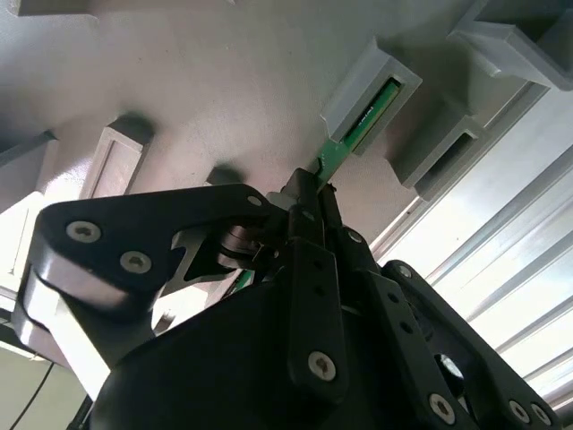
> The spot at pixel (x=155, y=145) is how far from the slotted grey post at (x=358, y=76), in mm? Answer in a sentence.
The direct distance between the slotted grey post at (x=358, y=76) and the spot at pixel (x=155, y=145) works out to 95 mm.
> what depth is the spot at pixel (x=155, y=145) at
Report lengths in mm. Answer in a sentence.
From the viewpoint of this photo, the spot at pixel (x=155, y=145) is 164 mm away.
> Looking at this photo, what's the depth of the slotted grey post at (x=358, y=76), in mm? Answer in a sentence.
In camera coordinates, the slotted grey post at (x=358, y=76) has a depth of 133 mm.
